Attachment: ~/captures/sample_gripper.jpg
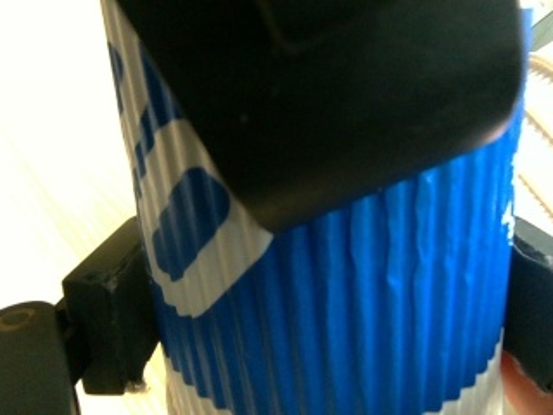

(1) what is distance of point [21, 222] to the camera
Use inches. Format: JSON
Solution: {"estimate_in": 7.1}
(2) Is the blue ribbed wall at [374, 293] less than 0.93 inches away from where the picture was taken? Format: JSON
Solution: {"estimate": false}
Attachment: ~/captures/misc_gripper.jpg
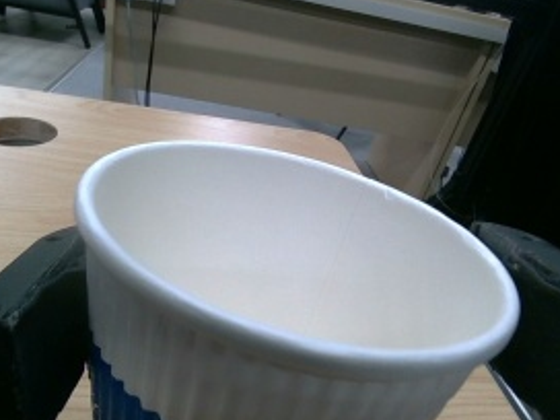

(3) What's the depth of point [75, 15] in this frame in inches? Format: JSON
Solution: {"estimate_in": 109.5}
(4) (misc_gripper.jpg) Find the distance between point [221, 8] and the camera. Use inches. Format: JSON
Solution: {"estimate_in": 51.4}
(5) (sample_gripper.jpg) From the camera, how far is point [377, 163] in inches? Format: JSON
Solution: {"estimate_in": 1.8}
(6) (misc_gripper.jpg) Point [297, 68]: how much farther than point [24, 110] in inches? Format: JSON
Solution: {"estimate_in": 43.4}
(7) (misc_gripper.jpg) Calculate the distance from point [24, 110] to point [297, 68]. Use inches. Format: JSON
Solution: {"estimate_in": 46.7}
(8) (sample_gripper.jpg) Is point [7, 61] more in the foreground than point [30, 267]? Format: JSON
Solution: {"estimate": false}
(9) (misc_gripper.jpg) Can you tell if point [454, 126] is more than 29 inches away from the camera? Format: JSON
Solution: {"estimate": true}
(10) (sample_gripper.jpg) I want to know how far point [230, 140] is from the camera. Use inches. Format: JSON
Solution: {"estimate_in": 1.8}
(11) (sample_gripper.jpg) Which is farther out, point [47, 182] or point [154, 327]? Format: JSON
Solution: {"estimate": "point [47, 182]"}
